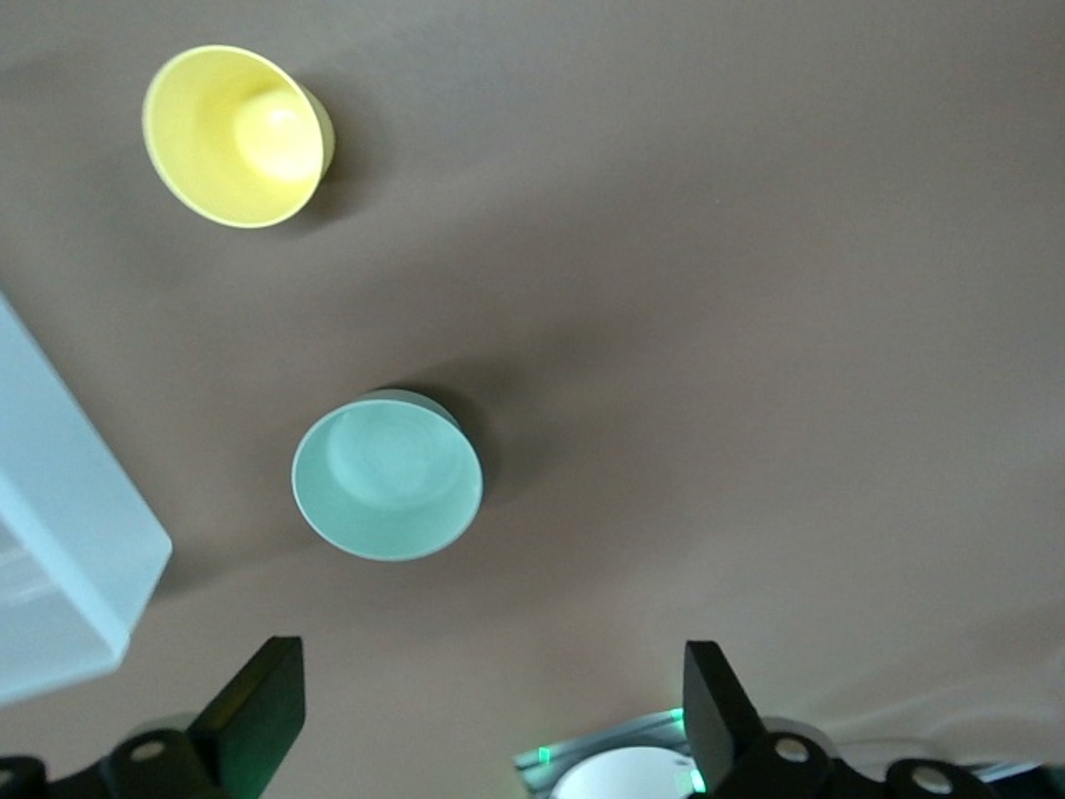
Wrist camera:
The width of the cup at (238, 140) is 4.0 inches.
